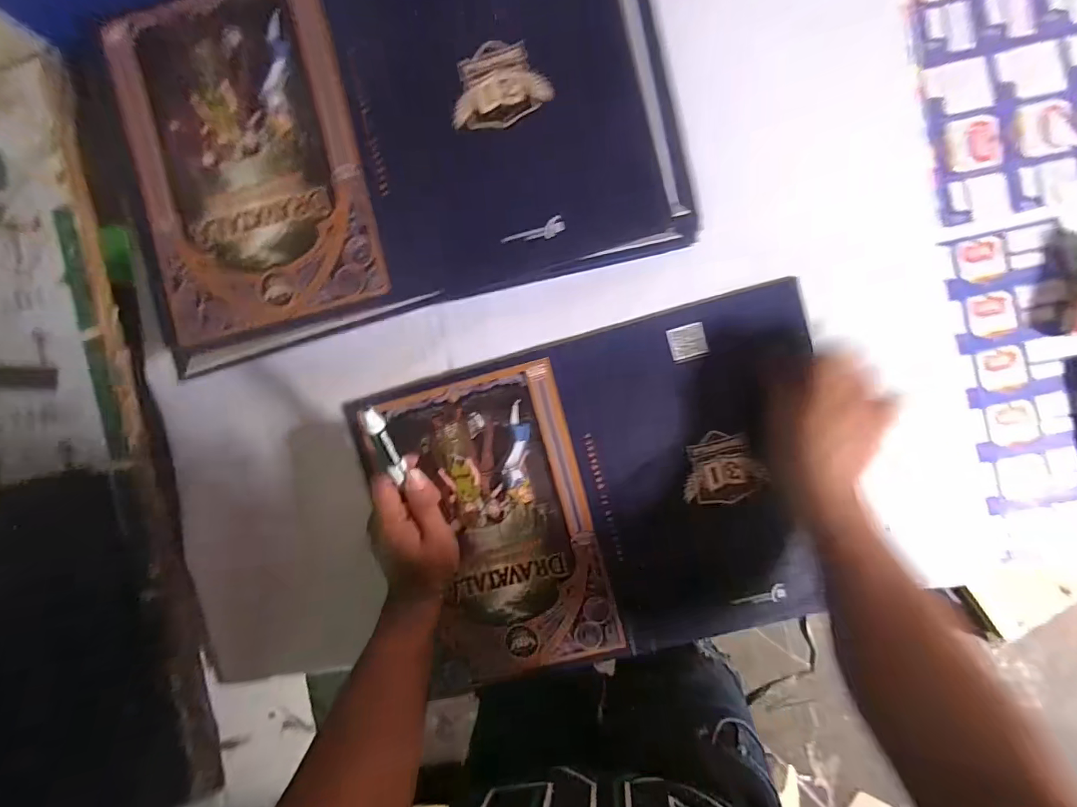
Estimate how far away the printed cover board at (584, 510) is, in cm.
43.0
